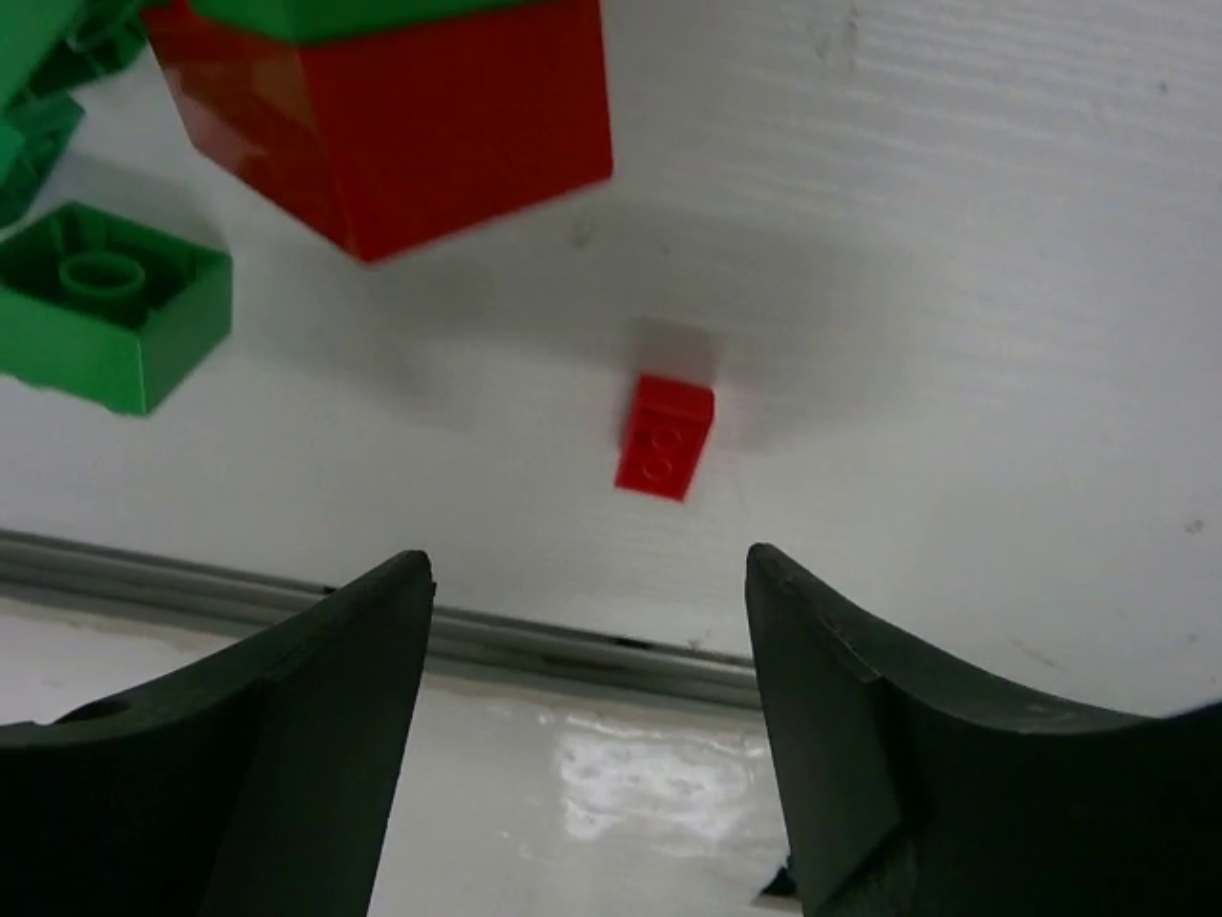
If the green lego @ 117,306 were stacked directly on top of the thin red lego @ 673,411, which way would the green lego @ 117,306 have to shift sideways in the image: left or right?
right
To tow the thin red lego @ 673,411 farther from the green lego @ 117,306, which way should the robot drag it, right or left?
right
